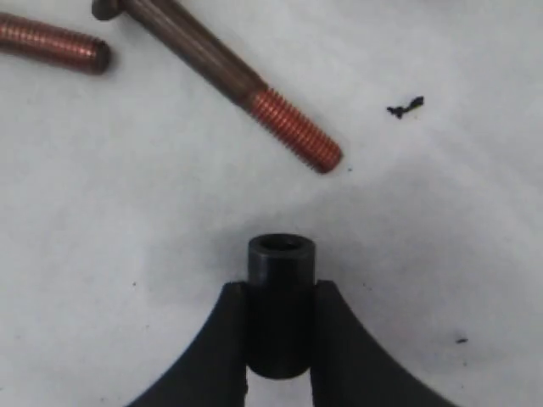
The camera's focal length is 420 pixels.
Along the camera's viewing axis, the surface at x=367, y=131 is eleven centimetres out.
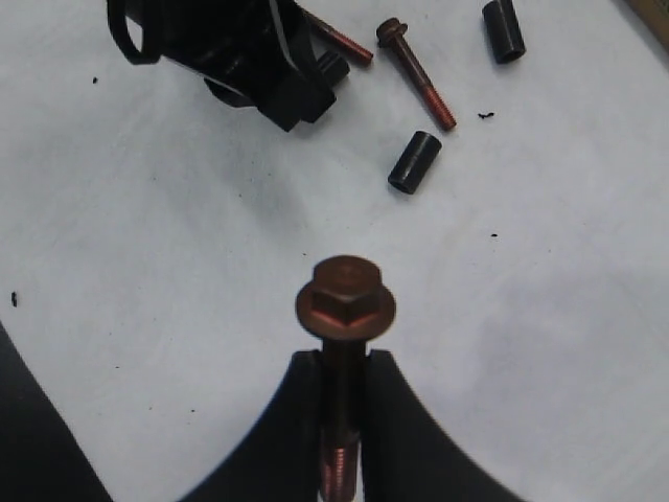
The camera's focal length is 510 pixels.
Along the camera's viewing axis, the surface at x=554, y=203 is thirty centimetres out.
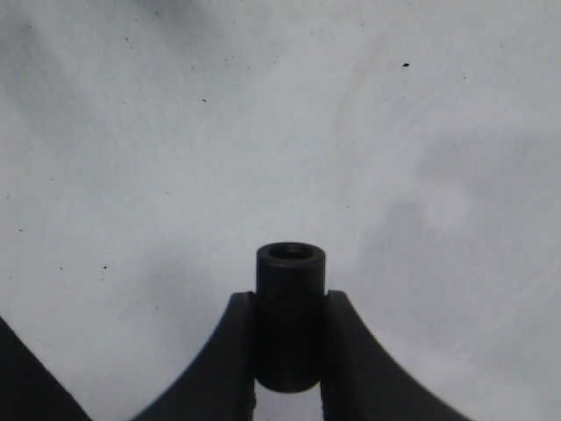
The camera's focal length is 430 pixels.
Along the camera's viewing axis, the sleeve at x=291, y=263 is eleven centimetres out.
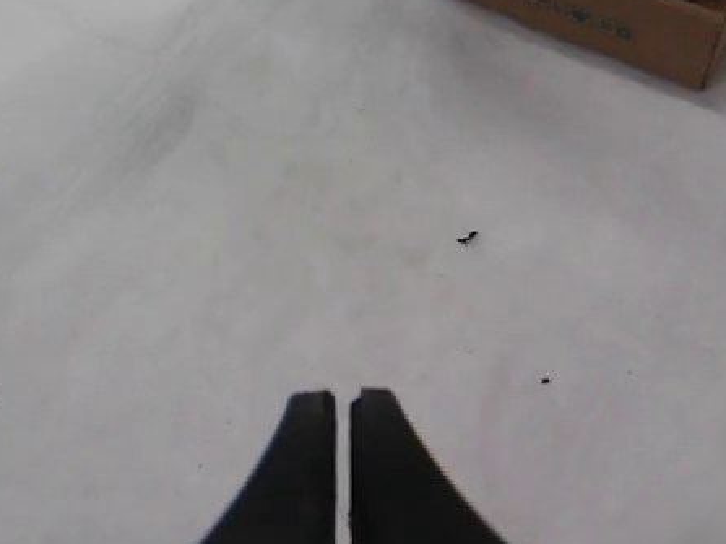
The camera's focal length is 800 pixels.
Along the camera's viewing axis, the box at x=587, y=5 is thirty-six centimetres out.
